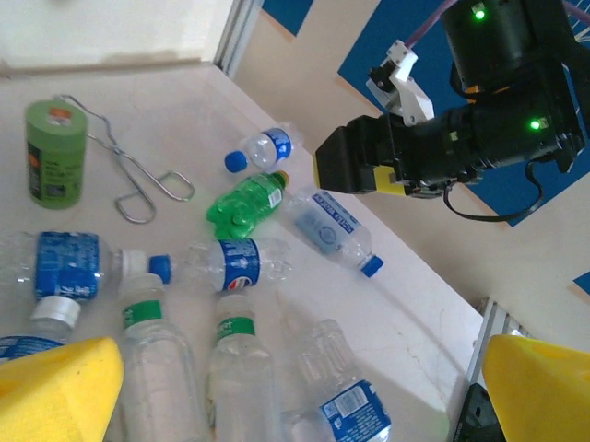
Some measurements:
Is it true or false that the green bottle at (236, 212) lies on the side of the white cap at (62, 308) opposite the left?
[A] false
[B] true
B
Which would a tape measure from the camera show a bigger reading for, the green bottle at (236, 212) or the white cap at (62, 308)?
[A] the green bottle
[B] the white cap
A
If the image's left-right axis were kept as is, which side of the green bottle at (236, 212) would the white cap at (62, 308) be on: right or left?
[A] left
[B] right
A
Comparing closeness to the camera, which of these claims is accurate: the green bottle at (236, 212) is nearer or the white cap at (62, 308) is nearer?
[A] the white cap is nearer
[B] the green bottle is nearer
A
